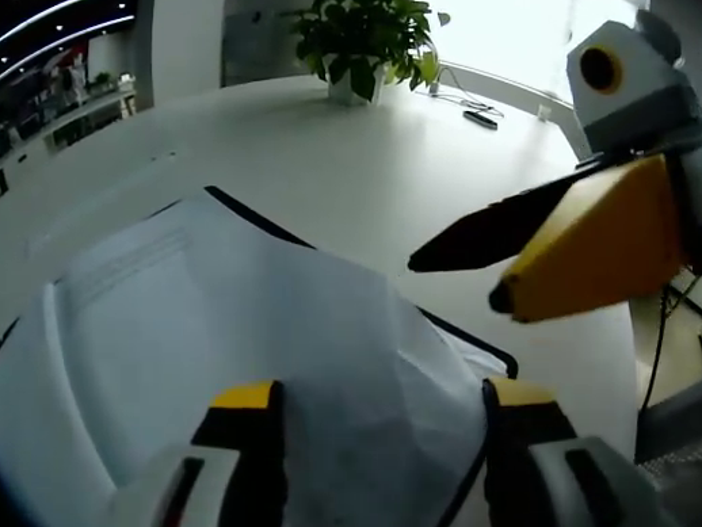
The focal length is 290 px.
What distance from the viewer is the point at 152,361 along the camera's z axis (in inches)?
4.81

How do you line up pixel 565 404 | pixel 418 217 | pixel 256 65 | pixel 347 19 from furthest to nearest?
1. pixel 256 65
2. pixel 347 19
3. pixel 418 217
4. pixel 565 404

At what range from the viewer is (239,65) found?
2.530 meters

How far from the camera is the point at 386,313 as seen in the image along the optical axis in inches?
6.15

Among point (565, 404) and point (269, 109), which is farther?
point (269, 109)

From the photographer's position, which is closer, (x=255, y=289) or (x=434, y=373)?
(x=434, y=373)

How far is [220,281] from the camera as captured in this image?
172mm

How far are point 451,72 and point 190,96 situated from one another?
184.7 centimetres

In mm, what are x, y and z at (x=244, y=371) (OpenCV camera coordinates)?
(-54, 53, 128)

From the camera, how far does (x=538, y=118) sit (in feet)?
3.686

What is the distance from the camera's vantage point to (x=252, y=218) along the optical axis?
0.234 meters

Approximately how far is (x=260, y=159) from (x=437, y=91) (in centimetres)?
100.2

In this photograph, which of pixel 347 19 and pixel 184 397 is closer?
pixel 184 397

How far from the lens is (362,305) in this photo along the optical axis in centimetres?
16.1

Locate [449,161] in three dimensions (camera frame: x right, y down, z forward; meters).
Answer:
(0.140, -0.147, 0.377)

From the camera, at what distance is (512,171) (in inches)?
15.44

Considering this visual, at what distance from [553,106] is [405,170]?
200.9cm

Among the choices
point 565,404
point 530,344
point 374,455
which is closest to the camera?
point 374,455

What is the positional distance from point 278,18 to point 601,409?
3292 millimetres

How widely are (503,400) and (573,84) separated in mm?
162

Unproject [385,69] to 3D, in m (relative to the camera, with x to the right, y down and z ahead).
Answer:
(0.068, -0.442, 0.542)

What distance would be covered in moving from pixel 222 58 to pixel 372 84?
332.8cm

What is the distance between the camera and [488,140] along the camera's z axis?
515mm
